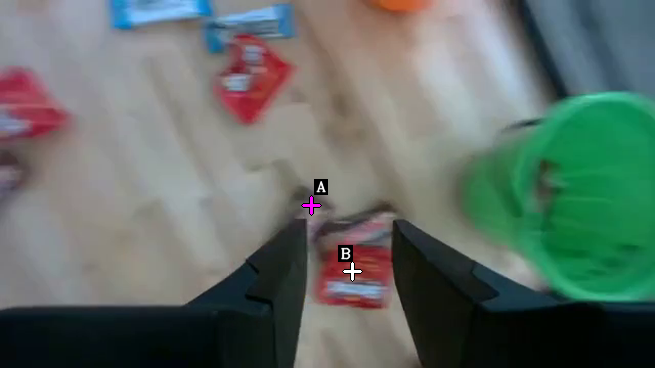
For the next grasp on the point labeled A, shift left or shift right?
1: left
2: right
1
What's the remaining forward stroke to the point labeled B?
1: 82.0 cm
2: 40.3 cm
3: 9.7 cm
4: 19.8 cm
4
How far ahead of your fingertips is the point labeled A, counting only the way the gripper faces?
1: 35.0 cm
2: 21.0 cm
2
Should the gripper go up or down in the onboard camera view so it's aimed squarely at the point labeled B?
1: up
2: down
2
